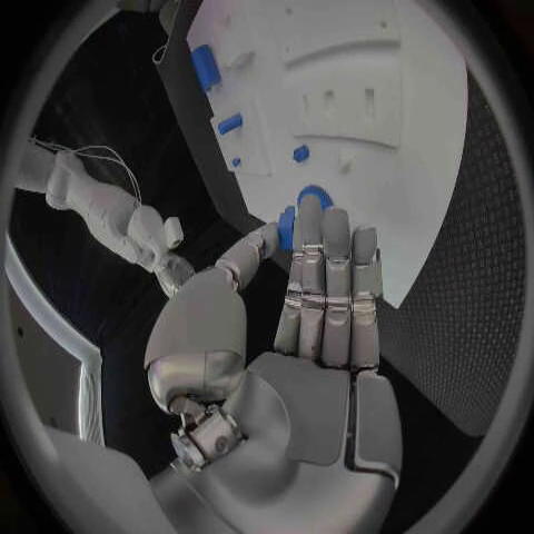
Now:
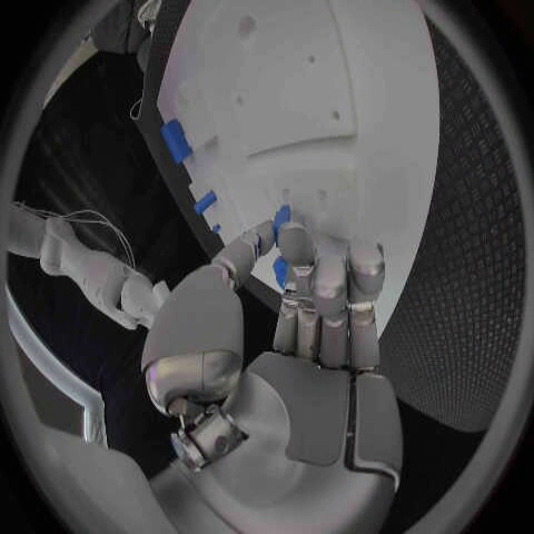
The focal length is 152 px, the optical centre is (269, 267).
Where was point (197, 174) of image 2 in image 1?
[223, 99]
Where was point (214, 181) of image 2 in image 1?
[242, 103]
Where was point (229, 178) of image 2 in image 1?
[260, 96]
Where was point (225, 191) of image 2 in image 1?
[253, 113]
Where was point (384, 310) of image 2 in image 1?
[420, 253]
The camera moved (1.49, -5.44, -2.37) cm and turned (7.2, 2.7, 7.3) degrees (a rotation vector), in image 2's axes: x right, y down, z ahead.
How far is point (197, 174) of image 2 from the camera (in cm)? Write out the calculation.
In image 1: (223, 99)
Lens distortion: too large to triangulate
Depth ~ 24.8 cm
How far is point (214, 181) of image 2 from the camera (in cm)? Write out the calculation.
In image 1: (242, 103)
Lens distortion: too large to triangulate
Depth ~ 20.2 cm
